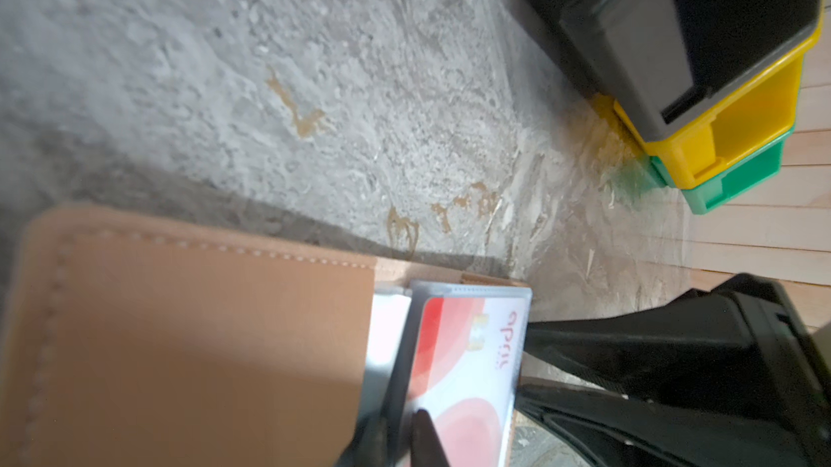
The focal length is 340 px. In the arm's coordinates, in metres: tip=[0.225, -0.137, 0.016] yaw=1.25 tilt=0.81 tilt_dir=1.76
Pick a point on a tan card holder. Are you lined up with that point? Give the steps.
Tan card holder: pixel (223, 347)
Going straight down, the gripper lands at: (375, 419)
Offset right in the image ≈ -0.043 m
Offset up in the image ≈ 0.036 m
Image right, in the arm's axes = (cos(yaw), sin(yaw)) = (cos(1.25), sin(1.25)) = (0.315, 0.949)
Image up, in the arm's axes = (-sin(yaw), cos(yaw)) = (-0.949, 0.315)
Move = offset right * image right + offset up * image up = -0.043 * (0.315, 0.949) + 0.036 * (-0.949, 0.315) = (-0.048, -0.029) m
Goal = tip + move = (0.225, -0.137) + (-0.048, -0.029) = (0.177, -0.166) m
Distance to move = sqrt((-0.048)^2 + (-0.029)^2) = 0.056 m
Lined up (within 0.02 m)? 0.056 >= 0.02, so no
